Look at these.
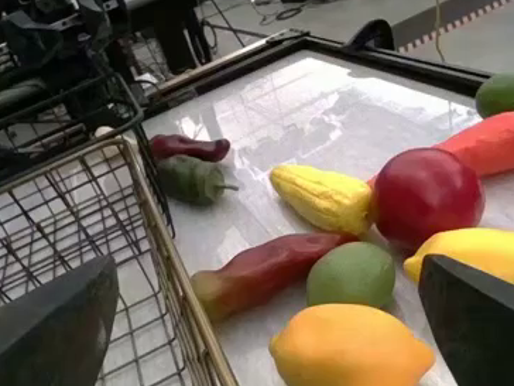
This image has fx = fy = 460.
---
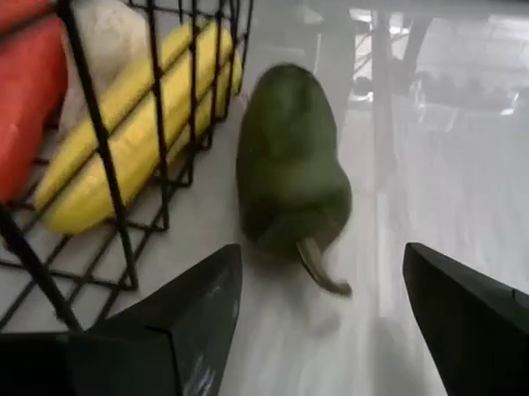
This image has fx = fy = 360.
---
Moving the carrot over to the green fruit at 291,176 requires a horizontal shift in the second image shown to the right.
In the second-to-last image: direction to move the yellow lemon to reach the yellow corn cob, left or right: left
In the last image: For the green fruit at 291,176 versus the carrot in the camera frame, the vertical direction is down.
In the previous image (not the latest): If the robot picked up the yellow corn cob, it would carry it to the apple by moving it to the right in the frame.
